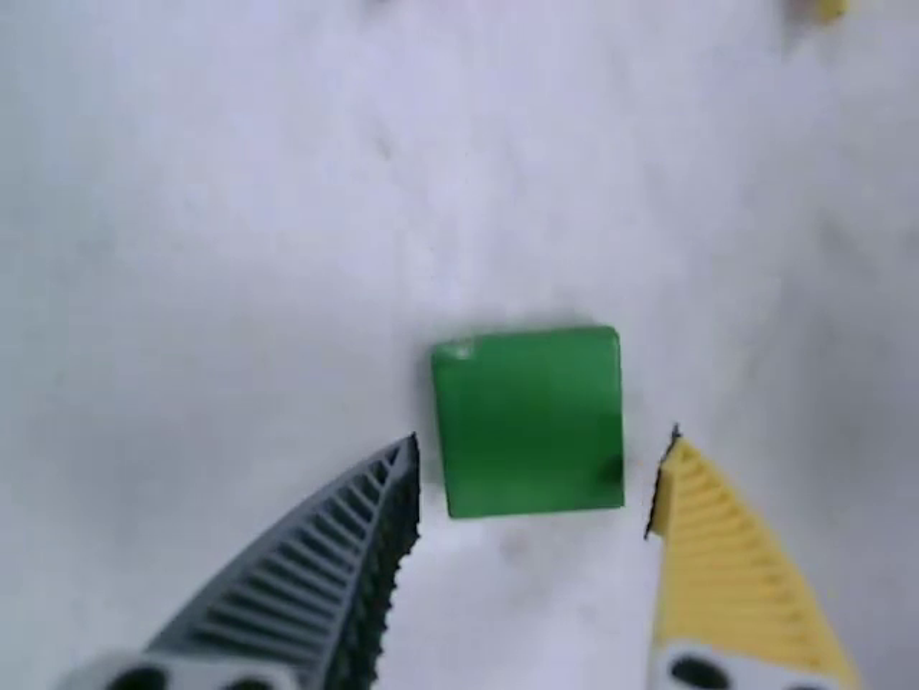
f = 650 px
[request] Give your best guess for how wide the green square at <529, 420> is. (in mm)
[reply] About 36 mm.
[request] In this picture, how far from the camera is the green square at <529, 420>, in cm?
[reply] About 12.4 cm.
